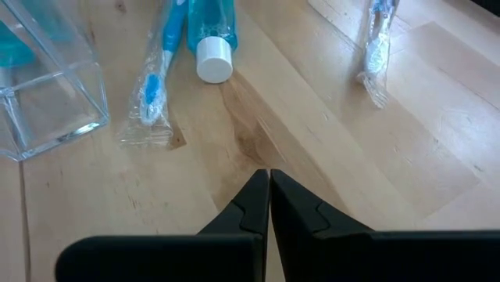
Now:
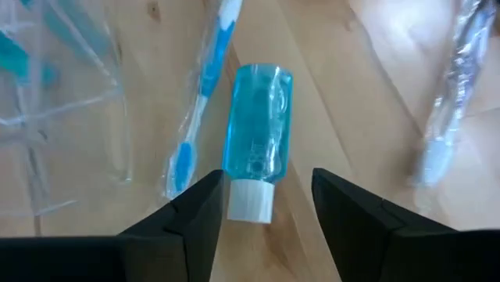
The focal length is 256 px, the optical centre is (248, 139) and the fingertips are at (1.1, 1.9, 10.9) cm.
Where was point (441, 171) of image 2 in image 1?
[383, 61]
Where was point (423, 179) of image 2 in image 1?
[368, 70]
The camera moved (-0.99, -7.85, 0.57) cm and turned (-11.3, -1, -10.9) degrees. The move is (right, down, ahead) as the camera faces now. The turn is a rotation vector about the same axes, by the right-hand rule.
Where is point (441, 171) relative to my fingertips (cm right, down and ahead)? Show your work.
Match in image 1: (383, 61)
Lens distortion: small
Corrected for the turn = (383, 61) rotated by (11.3, 1, 10.9) degrees = (418, 32)
Disparity in y = 32 − 171 = -139 px
Pixels from centre = 32 − 139 = -107 px
Depth = (focal length × move down − pixels from centre × move ahead) / disparity = (256 × (-7.85) − (-107) × 0.57) / (-139) = (-2009.6 − (-60.99)) / (-139) = -1948.61 / (-139) = 14.0 cm
Right of the camera ≈ 10.7 cm
Down from the camera ≈ 1.8 cm
From the fingertips = (right, down, depth) − fingertips = (10.7, 1.8, 14.0) − (1.1, 1.9, 10.9) = (9.6, -0.1, 3.1) cm
Is that point where the fingertips would close? no
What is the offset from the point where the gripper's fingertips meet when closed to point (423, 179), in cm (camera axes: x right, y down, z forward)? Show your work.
Match in image 1: (368, 70)
Lens distortion: small
Corrected for the turn = (368, 70) rotated by (11.3, 1, 10.9) degrees = (399, 39)
Disparity in y = 39 − 179 = -140 px
Pixels from centre = 39 − 139 = -100 px
Depth = (focal length × move down − pixels from centre × move ahead) / disparity = (256 × (-7.85) − (-100) × 0.57) / (-140) = (-2009.6 − (-57)) / (-140) = -1952.6 / (-140) = 13.9 cm
Right of the camera = (x − centre x) × depth / focal length = (423 − 248) × 13.9 / 256 = 9.5 cm
Down from the camera = (y − centre y) × depth / focal length = (179 − 139) × 13.9 / 256 = 2.2 cm
From the fingertips = (right, down, depth) − fingertips = (9.5, 2.2, 13.9) − (1.1, 1.9, 10.9) = (8.4, 0.3, 3.0) cm
Is that point where the fingertips would close? no
